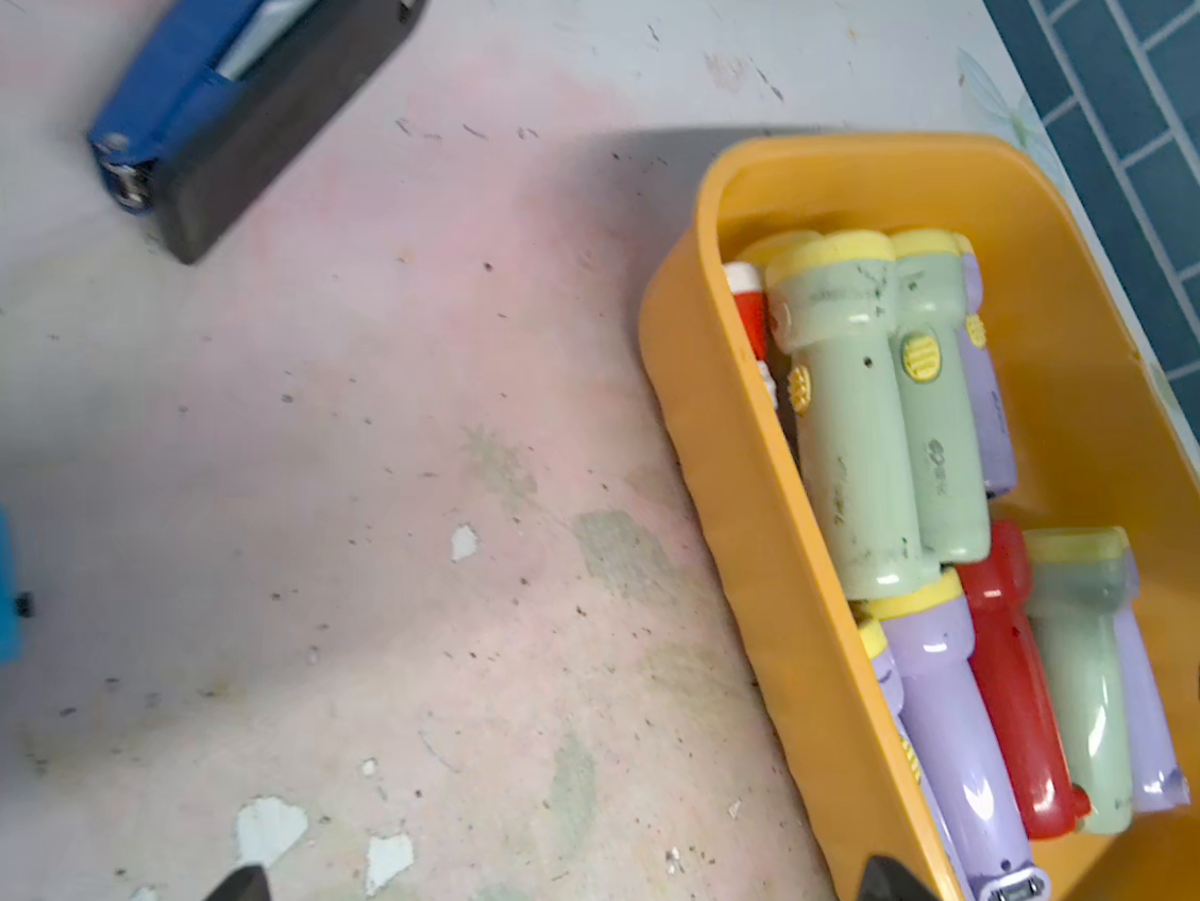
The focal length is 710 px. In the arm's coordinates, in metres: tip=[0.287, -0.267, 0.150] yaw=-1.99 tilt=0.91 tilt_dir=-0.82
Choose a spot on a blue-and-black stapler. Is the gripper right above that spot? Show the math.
Blue-and-black stapler: pixel (300, 4)
Where the gripper would land: (355, 800)
Gap right in the picture ≈ -0.048 m
Gap up in the picture ≈ 0.236 m
Picture right, in the arm's axes = (cos(yaw), sin(yaw)) = (cos(-1.99), sin(-1.99)) = (-0.407, -0.913)
Picture up, in the arm's axes = (-sin(yaw), cos(yaw)) = (0.913, -0.407)
Move = gap right × picture right + gap up × picture up = -0.048 × (-0.407, -0.913) + 0.236 × (0.913, -0.407) = (0.235, -0.052) m
Target = tip + move = (0.287, -0.267) + (0.235, -0.052) = (0.522, -0.319) m
Distance to move = √(0.235² + (-0.052)²) = 0.241 m
Lined up (within 0.02 m)? 0.241 ≥ 0.02, so no
